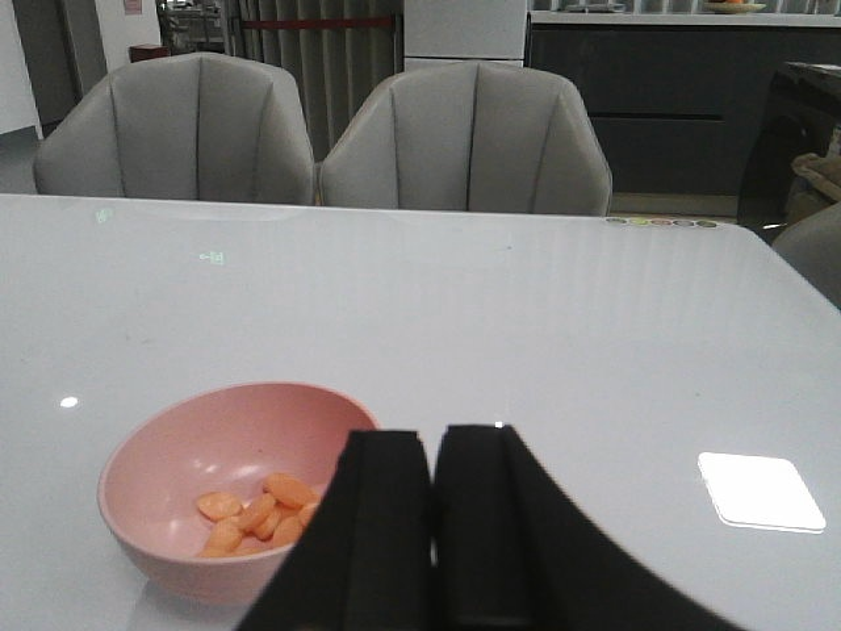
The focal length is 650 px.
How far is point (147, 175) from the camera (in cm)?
118.9
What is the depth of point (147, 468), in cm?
34.4
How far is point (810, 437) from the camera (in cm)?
43.5
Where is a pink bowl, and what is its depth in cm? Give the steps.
Location: (224, 439)
Edge pixels: (149, 576), (284, 383)
Apparent size = sqrt((284 - 149)**2 + (576 - 383)**2) = 236 px
True size ~ 12.7 cm
Depth = focal length * true size / apparent size = 650 * 12.7 / 236 = 35.0 cm
